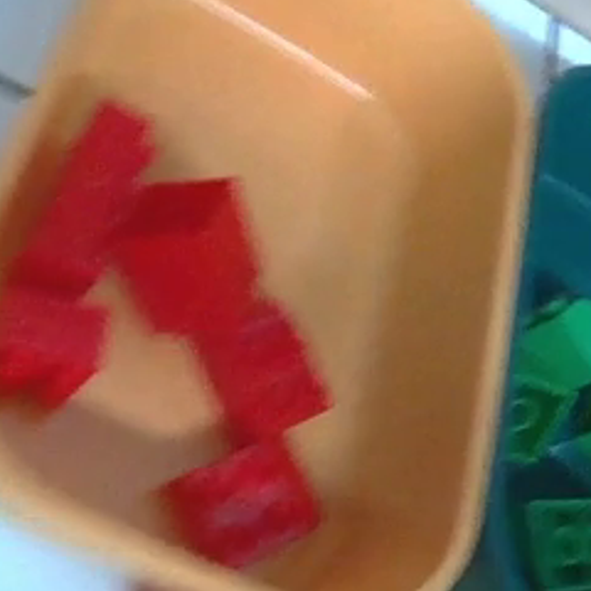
- Which side edge of the image is the red cube seen at (x=180, y=247) not close to, left or right?
- right
- If a laser pointer's dot moved from the green lego seen at (x=587, y=542) to the red cube seen at (x=180, y=247) on a screen displaying this picture, would it travel right or left?
- left
